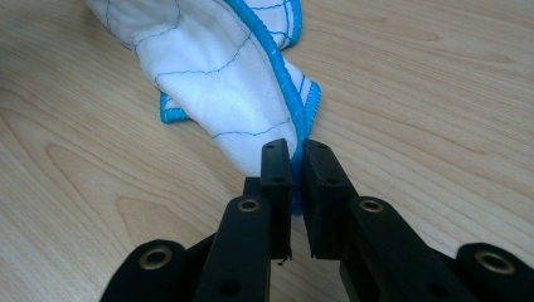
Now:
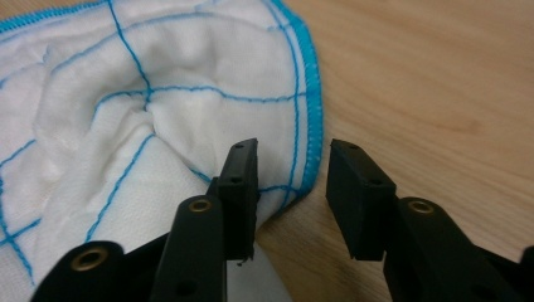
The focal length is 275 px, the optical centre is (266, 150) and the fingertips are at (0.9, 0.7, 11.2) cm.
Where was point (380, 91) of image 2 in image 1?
[333, 6]
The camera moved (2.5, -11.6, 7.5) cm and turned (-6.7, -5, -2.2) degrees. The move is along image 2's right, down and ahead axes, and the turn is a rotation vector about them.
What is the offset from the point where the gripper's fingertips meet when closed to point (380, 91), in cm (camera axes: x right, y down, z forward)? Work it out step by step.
Same point in image 1: (333, 6)
Lens distortion: small
Without the rotation = (333, 6) rotated by (6.7, 5, 2.2) degrees = (372, -39)
Disparity in y = -39 - 91 = -130 px
Pixels from centre = -39 - 150 = -189 px
Depth = (focal length × move down - pixels from centre × move ahead) / disparity = (275 × (-11.6) - (-189) × 7.5) / (-130) = (-3190 - (-1417.5)) / (-130) = -1772.5 / (-130) = 13.6 cm
Right of the camera = (x - centre x) × depth / focal length = (380 - 266) × 13.6 / 275 = 5.6 cm
Down from the camera = (y - centre y) × depth / focal length = (91 - 150) × 13.6 / 275 = -2.9 cm
From the fingertips = (right, down, depth) - fingertips = (5.6, -2.9, 13.6) - (0.9, 0.7, 11.2) = (4.7, -3.6, 2.4) cm
Between the fingers? no
